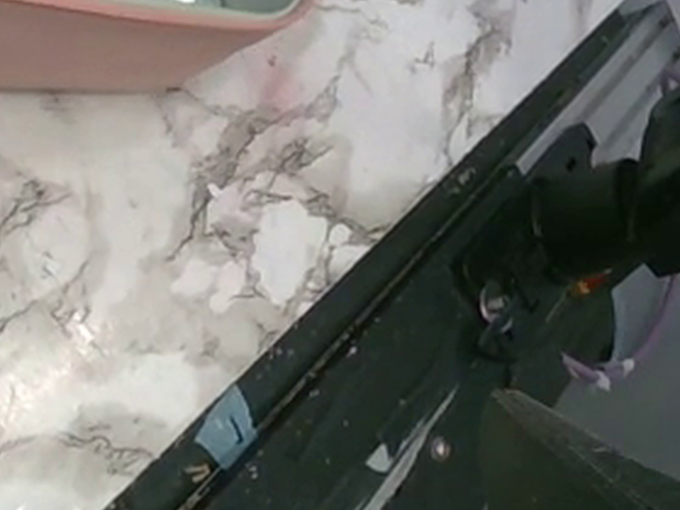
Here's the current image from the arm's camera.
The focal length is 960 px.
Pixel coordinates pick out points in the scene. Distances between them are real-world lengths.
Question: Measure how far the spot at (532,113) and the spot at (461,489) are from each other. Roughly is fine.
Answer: 267 millimetres

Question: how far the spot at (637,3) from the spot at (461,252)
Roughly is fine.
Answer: 388 millimetres

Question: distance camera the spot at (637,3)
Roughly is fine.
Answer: 830 millimetres

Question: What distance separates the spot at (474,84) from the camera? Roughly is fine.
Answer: 603 millimetres

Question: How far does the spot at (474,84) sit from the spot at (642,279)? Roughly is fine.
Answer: 209 millimetres

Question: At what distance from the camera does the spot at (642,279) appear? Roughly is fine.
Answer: 707 millimetres

